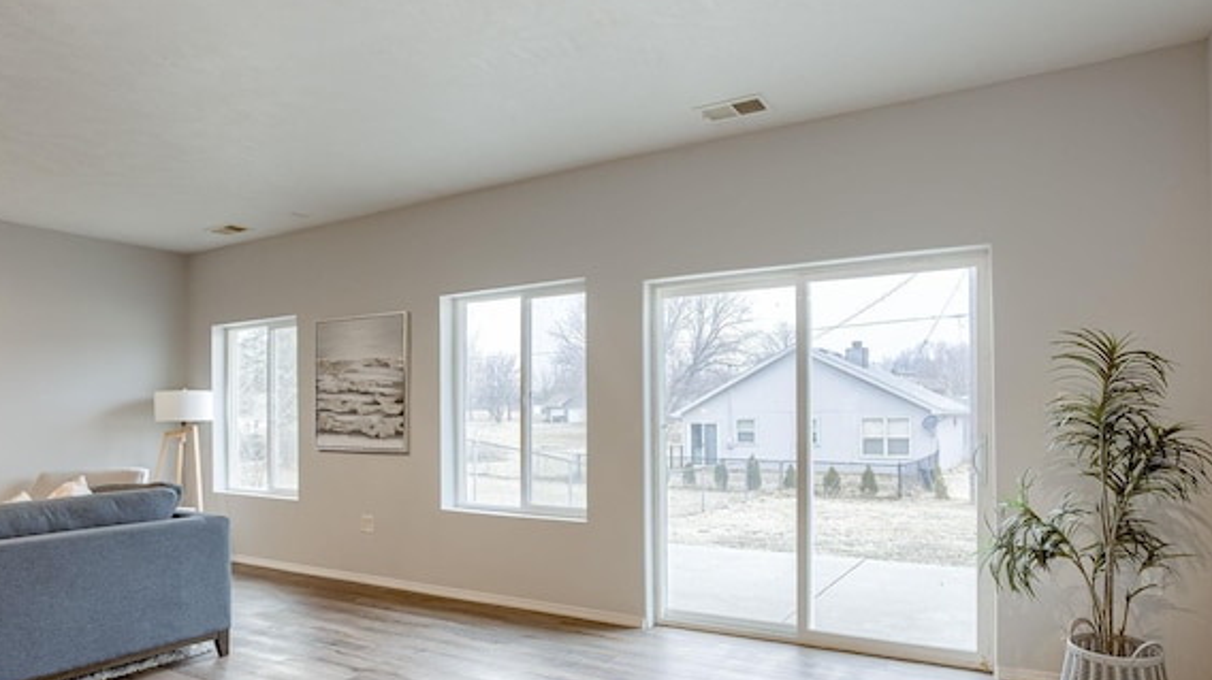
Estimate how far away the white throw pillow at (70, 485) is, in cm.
415.4
